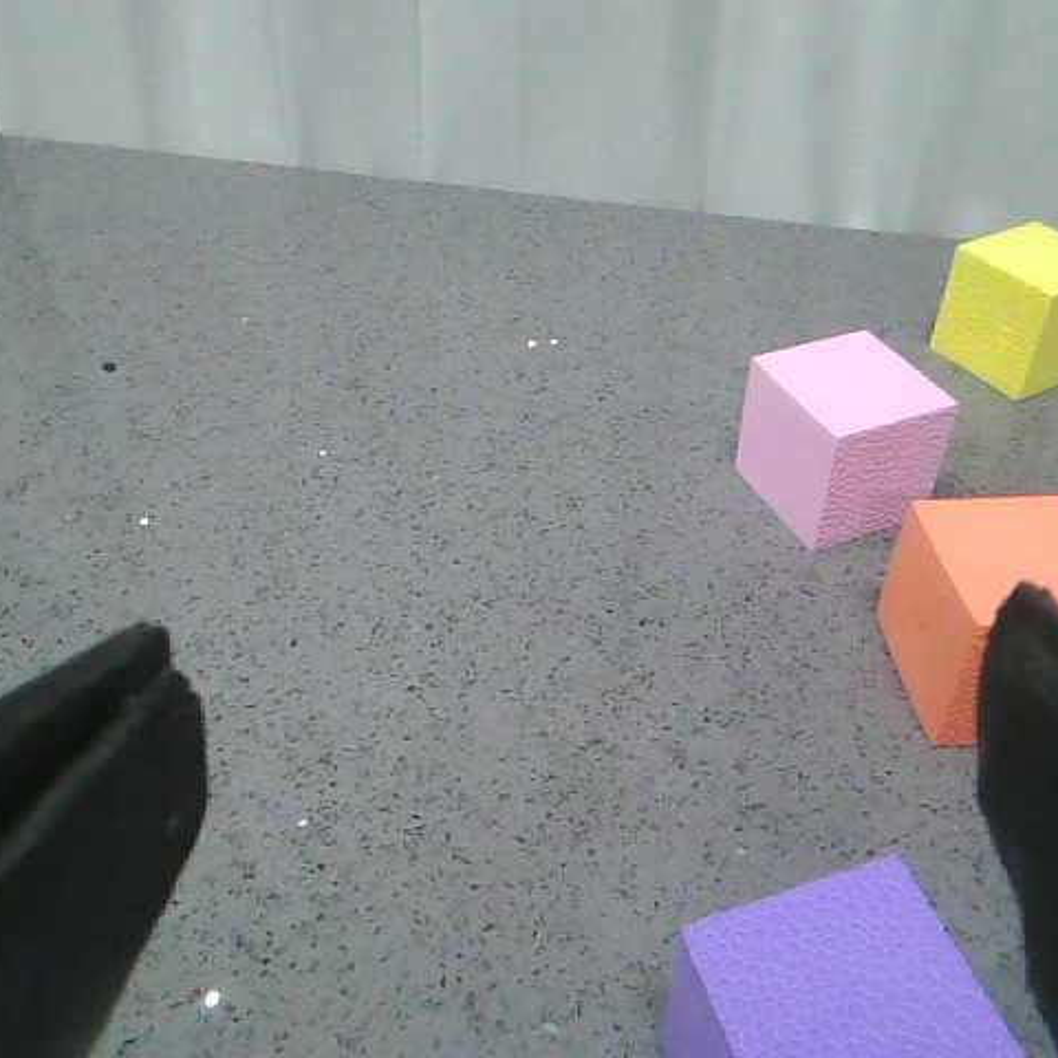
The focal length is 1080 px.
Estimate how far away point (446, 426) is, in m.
0.50
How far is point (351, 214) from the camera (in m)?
0.67
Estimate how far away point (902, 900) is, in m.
0.26
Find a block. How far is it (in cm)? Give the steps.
Location: (1032, 298)
Opposite edges: (996, 387), (1055, 233)
Span in the image = √((1055 - 996)² + (387 - 233)²) = 165 px
True span ≈ 8.5 cm
Depth = focal length × true span / span in the image = 1080 × 8.5 / 165 = 55.6 cm
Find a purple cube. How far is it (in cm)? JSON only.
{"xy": [836, 968], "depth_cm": 24.7}
